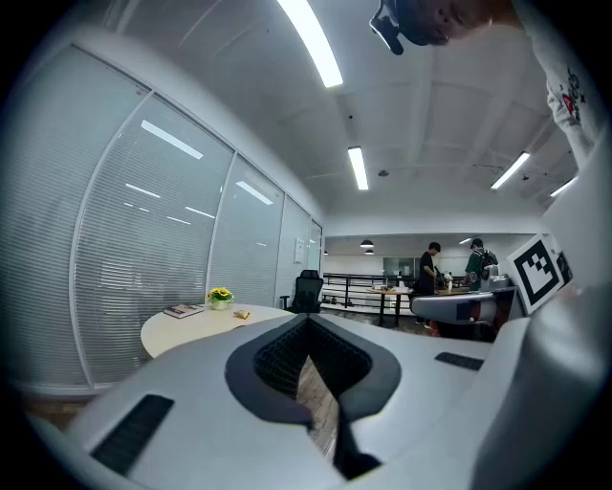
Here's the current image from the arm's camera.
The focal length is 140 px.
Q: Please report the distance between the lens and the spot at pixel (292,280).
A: ~2.54 m.
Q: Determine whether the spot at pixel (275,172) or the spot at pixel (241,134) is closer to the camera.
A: The spot at pixel (241,134).
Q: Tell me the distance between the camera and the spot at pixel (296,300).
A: ~2.39 m.
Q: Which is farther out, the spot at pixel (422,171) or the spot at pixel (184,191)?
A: The spot at pixel (422,171).
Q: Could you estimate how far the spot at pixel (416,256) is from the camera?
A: ~4.09 m.
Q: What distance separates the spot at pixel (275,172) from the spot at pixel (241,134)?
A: ~0.78 m.
